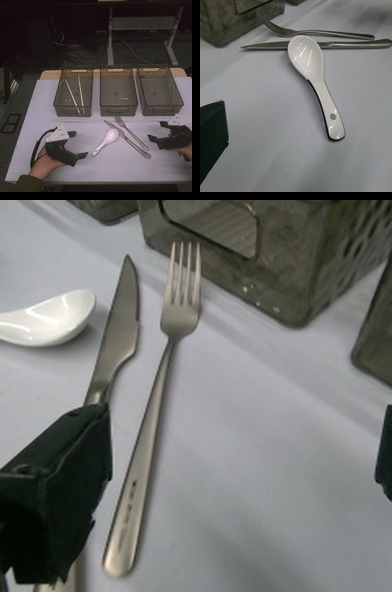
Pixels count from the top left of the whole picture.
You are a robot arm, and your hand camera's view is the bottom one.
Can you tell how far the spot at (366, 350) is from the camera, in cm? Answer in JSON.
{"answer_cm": 18.0}
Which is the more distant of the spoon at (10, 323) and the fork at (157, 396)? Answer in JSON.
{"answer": "spoon"}
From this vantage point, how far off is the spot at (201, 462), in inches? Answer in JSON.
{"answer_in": 6.5}
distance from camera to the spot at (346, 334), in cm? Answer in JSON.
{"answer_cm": 20.7}
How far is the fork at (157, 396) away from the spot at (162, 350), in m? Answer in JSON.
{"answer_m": 0.034}
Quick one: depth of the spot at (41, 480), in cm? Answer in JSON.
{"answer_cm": 6.2}
